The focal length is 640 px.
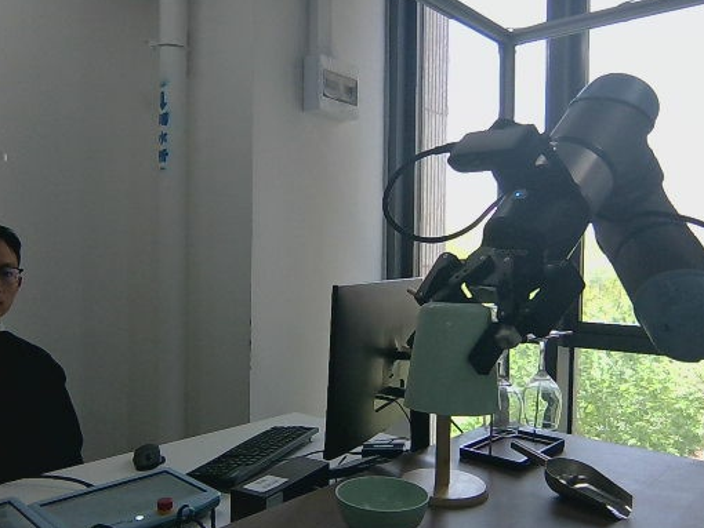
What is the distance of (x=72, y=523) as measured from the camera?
108.4cm

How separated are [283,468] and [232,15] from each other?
1944 mm

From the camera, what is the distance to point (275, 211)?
2.668m

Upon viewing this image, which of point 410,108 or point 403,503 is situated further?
point 410,108

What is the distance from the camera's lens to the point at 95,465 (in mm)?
1463

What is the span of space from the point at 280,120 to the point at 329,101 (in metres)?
0.253

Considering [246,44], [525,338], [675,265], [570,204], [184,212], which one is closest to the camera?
[525,338]

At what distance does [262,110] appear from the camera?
259.3 cm

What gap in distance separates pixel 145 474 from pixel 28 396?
1.788ft

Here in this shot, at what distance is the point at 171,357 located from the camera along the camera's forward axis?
2.711 meters

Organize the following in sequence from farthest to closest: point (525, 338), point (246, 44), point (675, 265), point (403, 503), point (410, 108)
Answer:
point (410, 108)
point (246, 44)
point (403, 503)
point (675, 265)
point (525, 338)

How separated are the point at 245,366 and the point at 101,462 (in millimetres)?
1129

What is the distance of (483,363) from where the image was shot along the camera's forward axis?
0.444 metres

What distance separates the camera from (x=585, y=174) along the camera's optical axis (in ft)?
1.706

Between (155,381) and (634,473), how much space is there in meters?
2.098

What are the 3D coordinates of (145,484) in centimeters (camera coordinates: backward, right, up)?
(-126.8, -41.6, -44.6)

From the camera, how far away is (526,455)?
3.947 feet

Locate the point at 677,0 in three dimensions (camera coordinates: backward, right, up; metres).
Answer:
(-1.315, 0.646, 0.525)

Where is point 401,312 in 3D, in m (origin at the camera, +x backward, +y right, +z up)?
(-1.412, 0.107, -0.106)

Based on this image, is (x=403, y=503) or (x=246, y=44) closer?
(x=403, y=503)

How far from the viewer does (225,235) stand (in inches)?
103.40

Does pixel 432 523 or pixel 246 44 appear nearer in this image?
pixel 432 523

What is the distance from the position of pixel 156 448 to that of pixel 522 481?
84.3 cm
